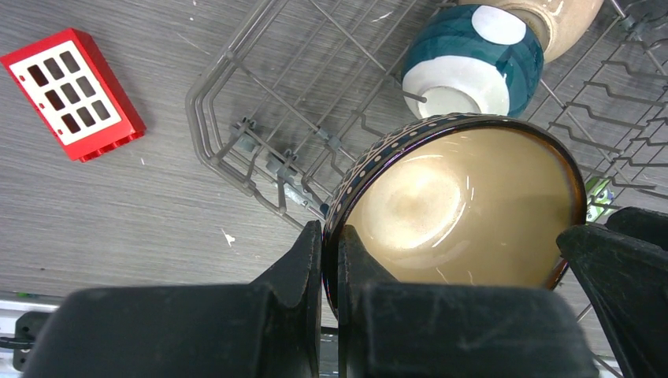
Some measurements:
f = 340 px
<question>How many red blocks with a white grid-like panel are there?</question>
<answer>There is one red block with a white grid-like panel.</answer>
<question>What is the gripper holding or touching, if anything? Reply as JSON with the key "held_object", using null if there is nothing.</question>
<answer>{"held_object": "bowl"}</answer>
<question>Give the depth of the red block at pixel <74, 90> relative to the camera.</question>
<answer>about 29 cm</answer>
<question>Please give distance of the red block at pixel <74, 90> from the dotted brown bowl at pixel <465, 213>.</question>
<answer>about 33 cm</answer>
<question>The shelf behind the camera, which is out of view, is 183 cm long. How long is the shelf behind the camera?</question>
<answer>The shelf behind the camera is 183 cm long.</answer>
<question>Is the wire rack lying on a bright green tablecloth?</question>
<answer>No, the wire rack is on a grey surface that looks like wood, not a bright green tablecloth.</answer>
